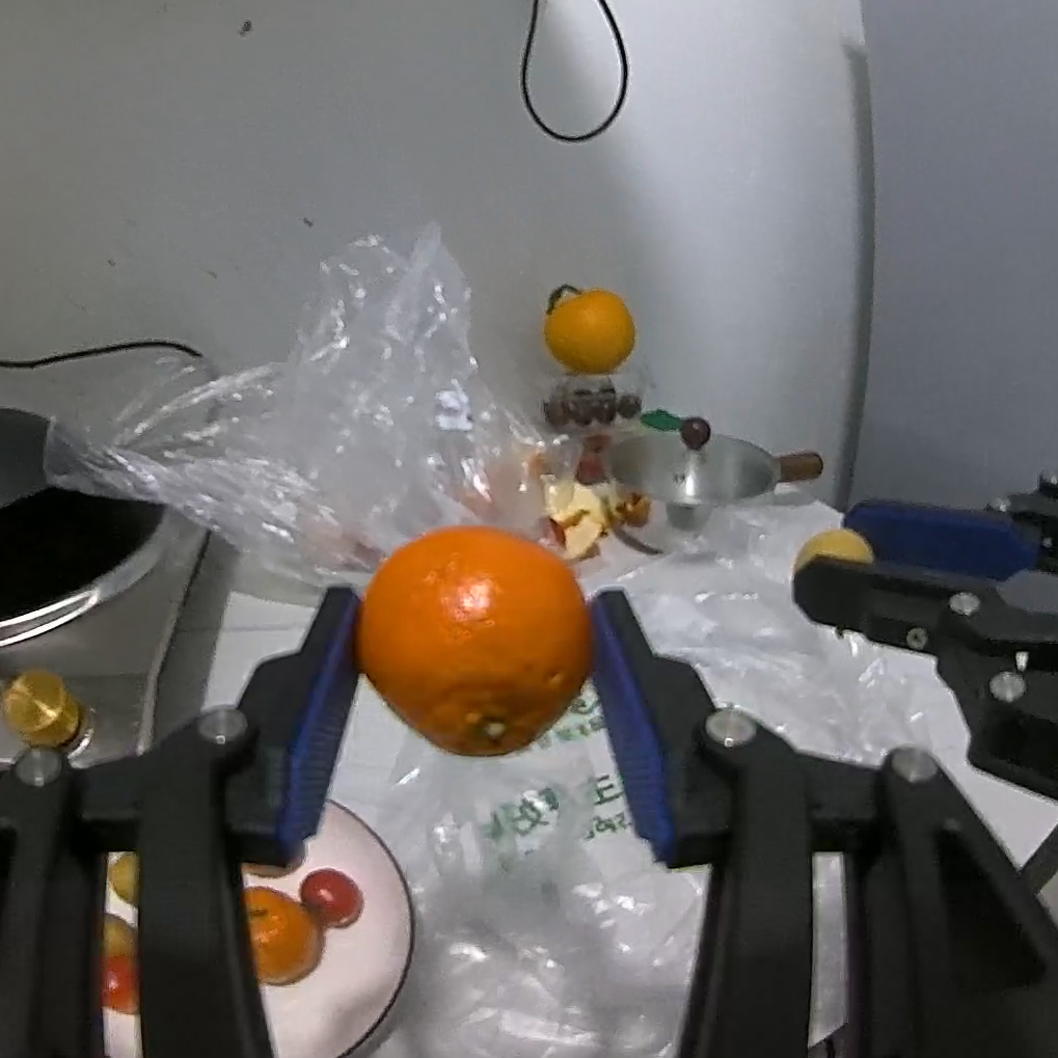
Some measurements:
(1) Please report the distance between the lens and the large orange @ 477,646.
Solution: About 9.8 centimetres.
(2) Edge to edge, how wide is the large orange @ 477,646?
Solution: About 4.1 centimetres.
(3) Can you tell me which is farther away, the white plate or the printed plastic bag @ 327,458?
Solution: The printed plastic bag.
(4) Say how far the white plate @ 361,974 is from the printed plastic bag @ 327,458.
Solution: About 31.0 centimetres.
